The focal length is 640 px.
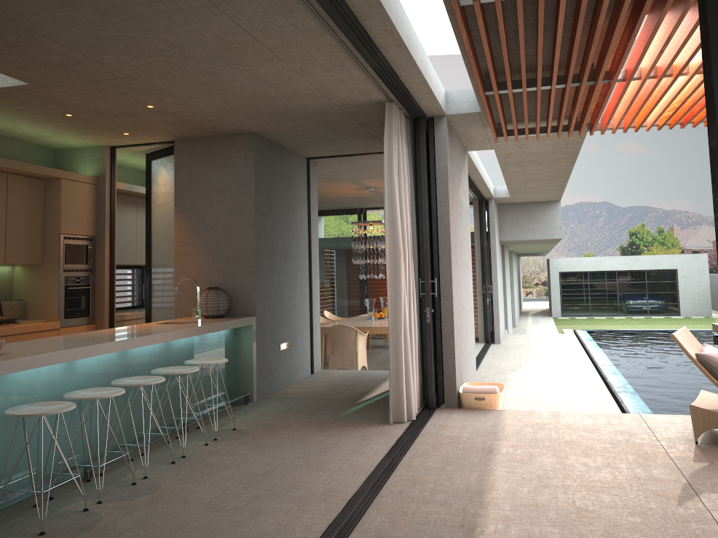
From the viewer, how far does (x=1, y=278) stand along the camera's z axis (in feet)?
23.2

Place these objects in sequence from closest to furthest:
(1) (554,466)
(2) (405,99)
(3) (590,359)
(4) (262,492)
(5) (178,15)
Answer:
1. (5) (178,15)
2. (4) (262,492)
3. (1) (554,466)
4. (2) (405,99)
5. (3) (590,359)

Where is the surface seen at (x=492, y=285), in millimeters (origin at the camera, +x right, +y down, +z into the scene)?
(2997, 350, 14526)

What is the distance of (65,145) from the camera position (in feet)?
24.8

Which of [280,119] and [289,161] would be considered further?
[289,161]

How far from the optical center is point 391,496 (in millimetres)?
4067

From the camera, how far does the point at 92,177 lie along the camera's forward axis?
7.57 meters

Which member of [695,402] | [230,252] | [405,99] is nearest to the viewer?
[695,402]

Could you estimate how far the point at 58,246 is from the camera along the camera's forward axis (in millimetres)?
7071

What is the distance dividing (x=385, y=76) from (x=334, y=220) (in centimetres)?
1127

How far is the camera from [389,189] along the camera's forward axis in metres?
5.93

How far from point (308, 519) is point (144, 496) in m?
1.14

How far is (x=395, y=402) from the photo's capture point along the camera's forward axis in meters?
5.89

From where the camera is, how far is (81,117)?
6.26m

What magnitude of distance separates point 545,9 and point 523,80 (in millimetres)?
888

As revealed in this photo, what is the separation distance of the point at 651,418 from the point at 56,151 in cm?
717

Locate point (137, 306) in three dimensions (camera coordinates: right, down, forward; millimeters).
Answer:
(-3308, 560, 9702)

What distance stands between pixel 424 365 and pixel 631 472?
8.16 ft

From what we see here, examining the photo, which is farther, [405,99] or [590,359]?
[590,359]

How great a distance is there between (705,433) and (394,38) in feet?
13.2

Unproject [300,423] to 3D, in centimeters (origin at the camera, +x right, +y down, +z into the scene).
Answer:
(-53, 139, 598)

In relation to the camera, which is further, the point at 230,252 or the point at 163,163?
the point at 163,163

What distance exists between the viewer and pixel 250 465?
4.72 m
